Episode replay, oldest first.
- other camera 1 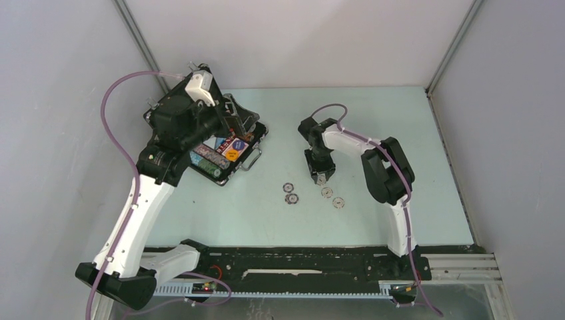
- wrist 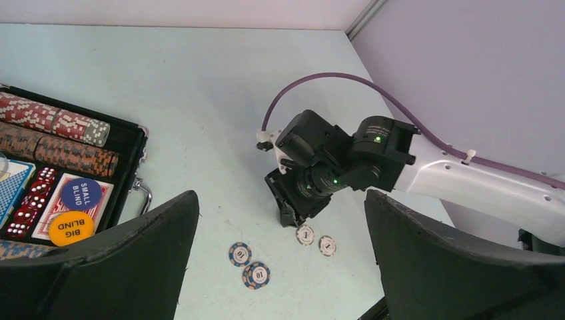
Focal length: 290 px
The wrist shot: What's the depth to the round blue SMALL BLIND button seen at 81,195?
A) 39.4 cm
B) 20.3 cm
A)

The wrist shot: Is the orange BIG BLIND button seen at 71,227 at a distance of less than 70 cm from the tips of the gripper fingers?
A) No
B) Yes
B)

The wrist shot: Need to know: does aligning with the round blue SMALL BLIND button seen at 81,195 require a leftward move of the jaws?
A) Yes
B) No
A)

